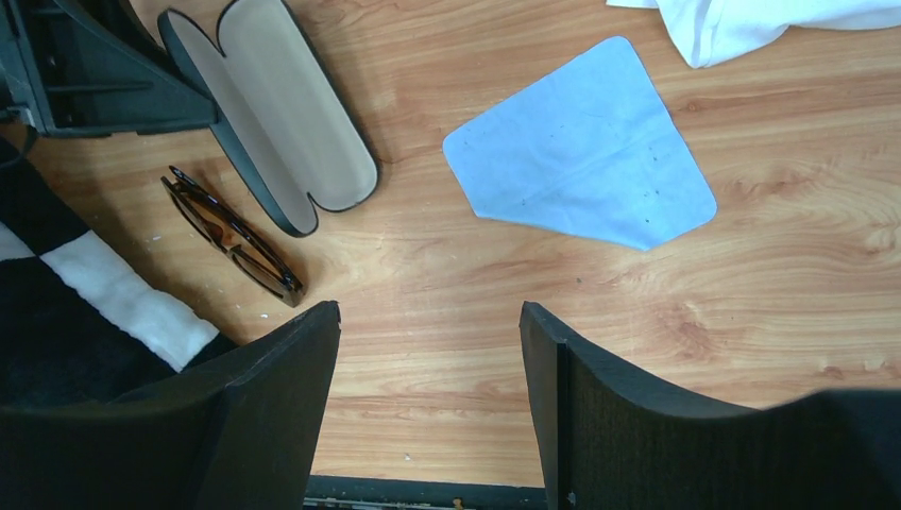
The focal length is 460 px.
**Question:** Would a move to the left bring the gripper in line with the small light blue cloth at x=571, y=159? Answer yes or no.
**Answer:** No

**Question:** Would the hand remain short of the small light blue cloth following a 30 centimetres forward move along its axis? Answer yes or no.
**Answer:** No

